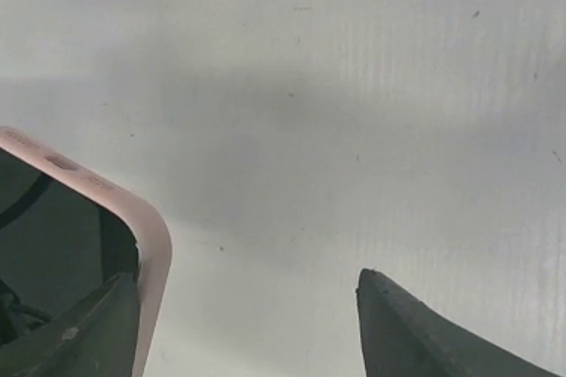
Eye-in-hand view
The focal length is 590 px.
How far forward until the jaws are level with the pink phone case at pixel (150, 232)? ~10 millimeters
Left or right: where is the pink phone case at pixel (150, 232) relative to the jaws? left
